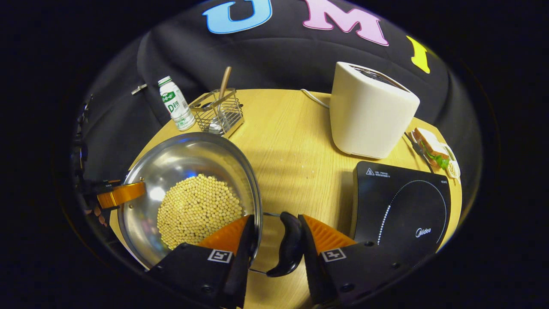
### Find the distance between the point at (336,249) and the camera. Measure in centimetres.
Depth: 6.4 centimetres.

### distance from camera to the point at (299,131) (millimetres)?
Roughly 310 millimetres from the viewpoint.

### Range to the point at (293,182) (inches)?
It's roughly 8.8 inches from the lens.

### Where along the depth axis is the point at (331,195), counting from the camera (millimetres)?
It's 200 millimetres away.

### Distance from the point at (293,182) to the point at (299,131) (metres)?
I get 0.147 metres.

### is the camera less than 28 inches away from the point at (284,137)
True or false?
true

